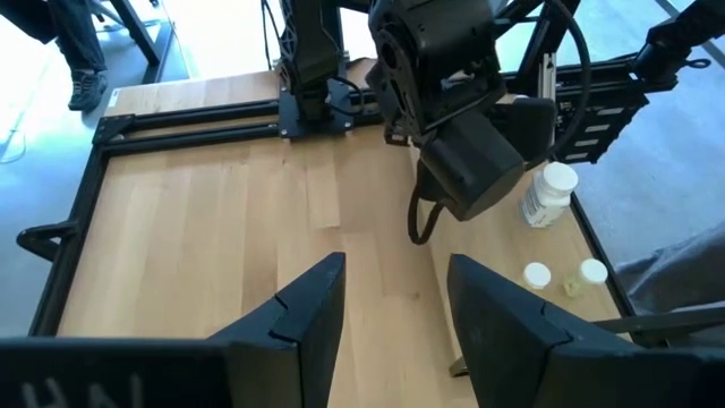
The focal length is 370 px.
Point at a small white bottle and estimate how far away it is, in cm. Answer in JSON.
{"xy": [547, 197], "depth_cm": 42.7}
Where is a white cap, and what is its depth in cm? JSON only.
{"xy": [593, 270], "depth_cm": 38.9}
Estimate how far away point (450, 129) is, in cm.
27.2
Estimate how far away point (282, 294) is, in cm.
7.6
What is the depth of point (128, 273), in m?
0.506
